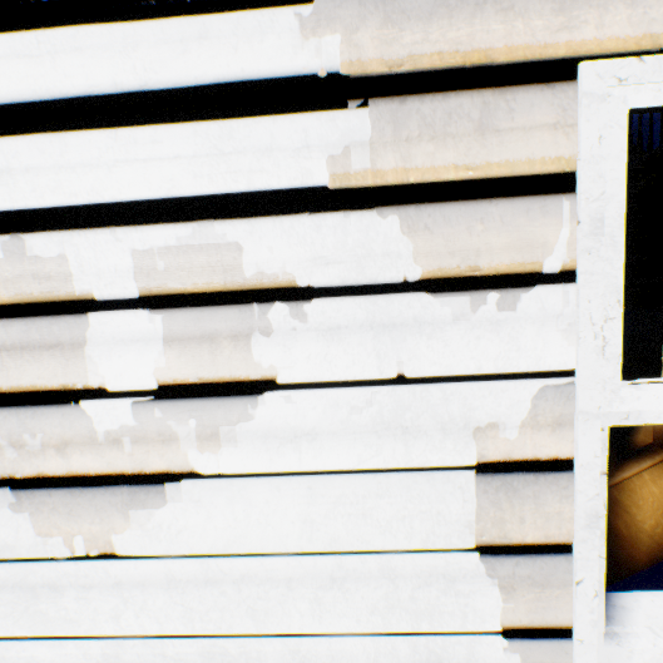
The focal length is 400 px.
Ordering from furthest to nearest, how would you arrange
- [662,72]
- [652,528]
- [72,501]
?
1. [652,528]
2. [72,501]
3. [662,72]

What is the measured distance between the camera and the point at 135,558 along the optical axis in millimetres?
1156

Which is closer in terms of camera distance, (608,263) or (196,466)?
(608,263)

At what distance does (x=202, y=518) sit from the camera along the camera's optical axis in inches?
43.9

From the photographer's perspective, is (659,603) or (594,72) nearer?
(594,72)

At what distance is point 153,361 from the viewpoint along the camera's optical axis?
1.04m

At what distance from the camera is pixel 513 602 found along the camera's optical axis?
1.08m

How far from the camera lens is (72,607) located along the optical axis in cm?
120

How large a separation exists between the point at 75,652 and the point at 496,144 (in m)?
1.77

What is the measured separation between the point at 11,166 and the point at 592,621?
1848 mm

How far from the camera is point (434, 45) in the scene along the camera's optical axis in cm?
84

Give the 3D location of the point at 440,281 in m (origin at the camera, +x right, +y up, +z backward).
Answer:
(0.26, 0.12, -0.94)

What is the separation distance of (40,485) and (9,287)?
1.75ft

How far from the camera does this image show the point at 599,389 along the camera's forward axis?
3.07ft

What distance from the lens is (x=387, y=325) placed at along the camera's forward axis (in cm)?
97

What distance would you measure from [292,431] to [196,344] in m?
0.33

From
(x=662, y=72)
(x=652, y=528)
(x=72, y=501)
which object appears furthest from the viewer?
(x=652, y=528)

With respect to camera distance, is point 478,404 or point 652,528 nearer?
point 478,404

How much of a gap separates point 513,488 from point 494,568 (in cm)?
23

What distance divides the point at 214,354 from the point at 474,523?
0.79 meters

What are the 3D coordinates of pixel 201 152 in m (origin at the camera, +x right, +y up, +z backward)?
(-0.30, 0.42, -0.94)

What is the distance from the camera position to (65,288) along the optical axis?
103 cm

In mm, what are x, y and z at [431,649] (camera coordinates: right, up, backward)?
(275, -860, -1124)
